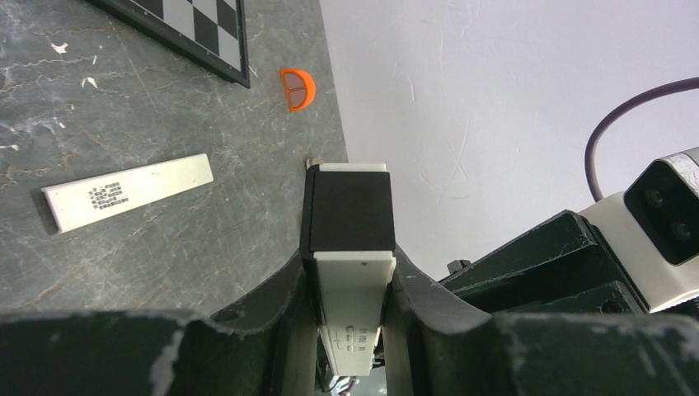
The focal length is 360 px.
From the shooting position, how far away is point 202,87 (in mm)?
359

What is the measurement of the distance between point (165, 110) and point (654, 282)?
0.360 meters

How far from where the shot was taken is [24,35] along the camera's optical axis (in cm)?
21.1

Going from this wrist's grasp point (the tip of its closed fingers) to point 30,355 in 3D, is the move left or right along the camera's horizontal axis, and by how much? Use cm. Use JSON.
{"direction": "left", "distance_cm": 2.7}

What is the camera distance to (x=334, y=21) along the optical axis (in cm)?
80.2

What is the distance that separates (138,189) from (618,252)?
315 millimetres

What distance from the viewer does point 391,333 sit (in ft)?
0.305

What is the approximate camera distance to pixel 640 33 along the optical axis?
66.4 cm

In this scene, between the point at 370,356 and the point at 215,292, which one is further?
the point at 215,292

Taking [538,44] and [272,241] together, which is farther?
[538,44]

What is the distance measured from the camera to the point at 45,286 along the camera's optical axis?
0.205 metres

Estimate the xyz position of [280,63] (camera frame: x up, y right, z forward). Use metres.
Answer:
(0.206, -0.113, 0.541)

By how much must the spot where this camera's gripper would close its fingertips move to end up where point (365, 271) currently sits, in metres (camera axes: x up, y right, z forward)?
(0.000, 0.005, -0.059)

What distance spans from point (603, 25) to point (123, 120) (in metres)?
0.818

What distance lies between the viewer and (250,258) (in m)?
0.400

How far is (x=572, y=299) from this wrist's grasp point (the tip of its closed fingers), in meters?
0.112

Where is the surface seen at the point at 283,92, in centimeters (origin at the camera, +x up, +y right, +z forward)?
(16.0, -10.8, 53.6)

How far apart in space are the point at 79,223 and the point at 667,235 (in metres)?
0.328

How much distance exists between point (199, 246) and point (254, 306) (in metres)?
0.278

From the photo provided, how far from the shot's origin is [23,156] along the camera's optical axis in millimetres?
202

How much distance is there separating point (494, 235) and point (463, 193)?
117mm

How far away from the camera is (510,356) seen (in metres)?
0.032

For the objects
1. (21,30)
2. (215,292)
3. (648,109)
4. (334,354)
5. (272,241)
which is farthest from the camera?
(648,109)

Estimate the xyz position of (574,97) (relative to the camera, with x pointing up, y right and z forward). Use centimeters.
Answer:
(20.4, 44.3, 71.3)

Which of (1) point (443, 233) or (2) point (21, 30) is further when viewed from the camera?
(1) point (443, 233)

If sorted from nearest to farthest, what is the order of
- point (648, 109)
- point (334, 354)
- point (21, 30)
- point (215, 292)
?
point (334, 354)
point (21, 30)
point (215, 292)
point (648, 109)

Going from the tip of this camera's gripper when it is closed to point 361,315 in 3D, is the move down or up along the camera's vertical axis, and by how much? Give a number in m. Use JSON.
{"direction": "down", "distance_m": 0.019}
